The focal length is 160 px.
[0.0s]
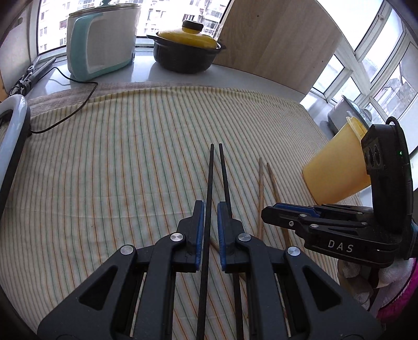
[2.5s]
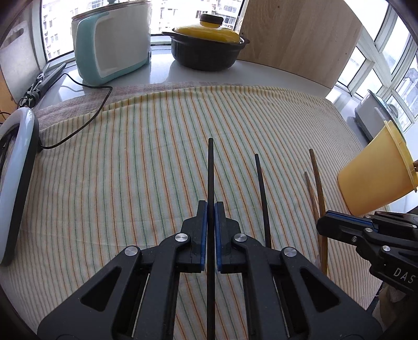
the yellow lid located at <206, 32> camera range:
226 mm
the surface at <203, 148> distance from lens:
185 mm
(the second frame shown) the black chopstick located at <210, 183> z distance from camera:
147 mm
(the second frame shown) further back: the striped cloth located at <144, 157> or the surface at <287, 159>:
the surface at <287, 159>
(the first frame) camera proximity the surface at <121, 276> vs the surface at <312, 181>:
the surface at <121, 276>
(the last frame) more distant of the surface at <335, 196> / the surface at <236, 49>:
the surface at <236, 49>
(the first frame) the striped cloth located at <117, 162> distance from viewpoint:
161 mm
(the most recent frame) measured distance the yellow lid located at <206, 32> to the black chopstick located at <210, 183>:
276 mm
